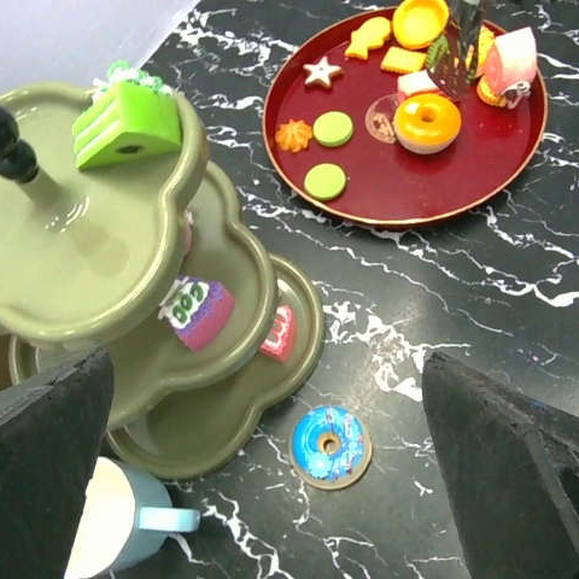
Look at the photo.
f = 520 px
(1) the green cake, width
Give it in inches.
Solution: 2.5
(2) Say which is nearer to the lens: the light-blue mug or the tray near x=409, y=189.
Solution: light-blue mug
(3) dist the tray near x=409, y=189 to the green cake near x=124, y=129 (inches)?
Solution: 13.9
